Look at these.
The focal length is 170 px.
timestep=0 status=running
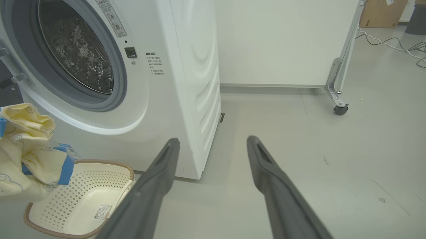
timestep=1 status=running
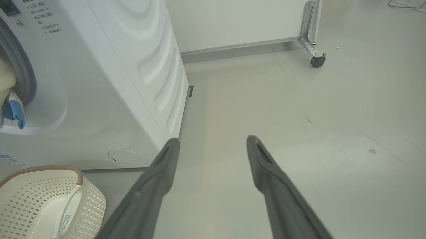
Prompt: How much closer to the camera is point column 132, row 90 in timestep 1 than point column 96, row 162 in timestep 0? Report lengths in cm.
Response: 23.3 cm

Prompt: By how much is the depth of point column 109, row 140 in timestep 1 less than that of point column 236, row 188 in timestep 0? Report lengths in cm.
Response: 17.6 cm

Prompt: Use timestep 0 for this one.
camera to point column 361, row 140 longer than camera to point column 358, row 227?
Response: yes

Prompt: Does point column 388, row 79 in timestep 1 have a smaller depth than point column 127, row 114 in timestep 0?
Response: no

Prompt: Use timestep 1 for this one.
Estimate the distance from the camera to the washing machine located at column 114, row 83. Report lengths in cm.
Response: 29.7 cm

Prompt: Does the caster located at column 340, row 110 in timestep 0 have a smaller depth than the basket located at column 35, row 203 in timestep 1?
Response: no

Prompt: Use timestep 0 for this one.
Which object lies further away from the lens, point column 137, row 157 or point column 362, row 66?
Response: point column 362, row 66

